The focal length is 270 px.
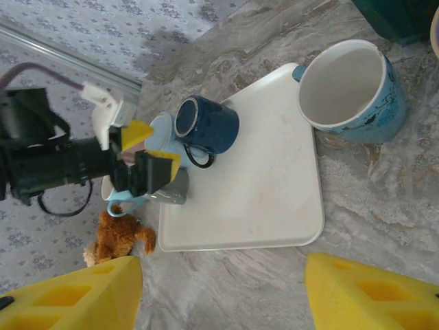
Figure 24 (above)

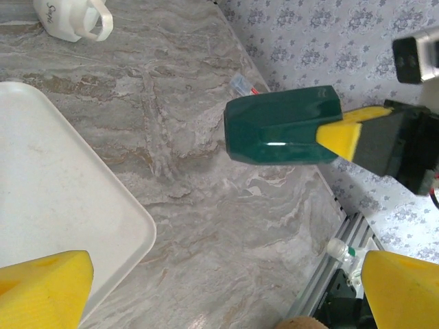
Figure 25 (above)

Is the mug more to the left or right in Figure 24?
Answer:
right
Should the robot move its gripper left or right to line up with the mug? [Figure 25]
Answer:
left
